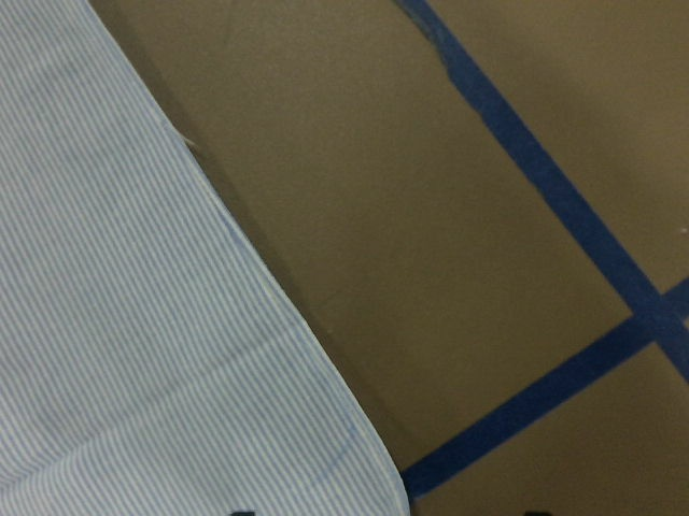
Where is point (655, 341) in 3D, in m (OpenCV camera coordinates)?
(0.097, 0.027, 0.156)

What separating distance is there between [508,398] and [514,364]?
0.011 meters

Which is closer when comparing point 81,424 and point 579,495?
point 579,495

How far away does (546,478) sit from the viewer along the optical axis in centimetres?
15.8

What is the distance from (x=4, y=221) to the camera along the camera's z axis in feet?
0.617

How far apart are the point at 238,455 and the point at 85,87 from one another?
0.147m

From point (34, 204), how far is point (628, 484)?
22.7cm

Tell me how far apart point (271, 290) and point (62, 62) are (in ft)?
0.394

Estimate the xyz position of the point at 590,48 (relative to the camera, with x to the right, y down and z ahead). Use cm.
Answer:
(8.1, -6.9, 16.4)

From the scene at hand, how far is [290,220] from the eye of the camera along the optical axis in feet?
0.573

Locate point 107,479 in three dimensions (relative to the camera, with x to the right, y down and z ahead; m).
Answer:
(-0.085, 0.080, 0.176)

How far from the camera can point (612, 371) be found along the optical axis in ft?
0.516

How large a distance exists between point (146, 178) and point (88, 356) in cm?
6.8

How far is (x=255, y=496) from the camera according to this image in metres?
0.169

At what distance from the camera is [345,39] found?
0.176 metres

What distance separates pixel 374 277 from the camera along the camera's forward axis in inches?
6.68

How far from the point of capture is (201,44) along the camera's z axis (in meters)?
0.183

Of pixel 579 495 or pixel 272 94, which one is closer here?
pixel 579 495

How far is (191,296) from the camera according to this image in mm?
176

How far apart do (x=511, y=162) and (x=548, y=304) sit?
0.048 m
